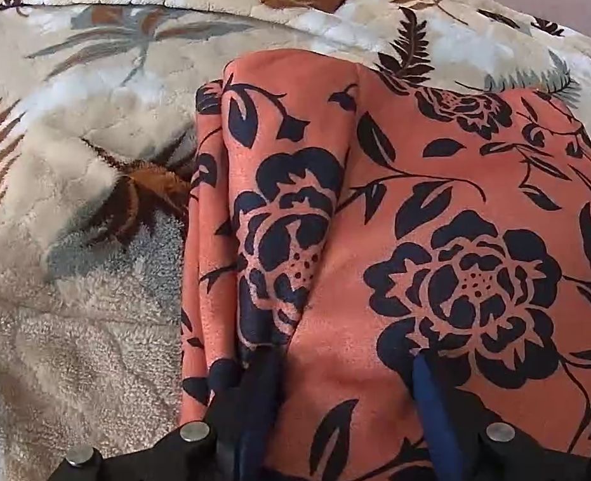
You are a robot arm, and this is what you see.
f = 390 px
<question>what depth is pixel <441, 323> at</question>
<answer>0.116 metres</answer>
<question>What's the distance to pixel <29, 249> from the camera position?</question>
<answer>0.144 metres</answer>
<question>distance from camera to pixel <500, 359>?</question>
<answer>0.111 metres</answer>
<question>Which of these two is further from the camera: pixel <434, 408>, pixel <54, 386>?</question>
<answer>pixel <54, 386></answer>
<question>Find the distance between pixel <140, 433> and pixel <499, 392>.</question>
<answer>0.121 metres</answer>
<question>I'd like the distance from the camera to pixel <140, 433>.</question>
<answer>0.116 metres</answer>
<question>From pixel <441, 323>, how far is pixel <500, 359>?</question>
<answer>0.025 metres</answer>
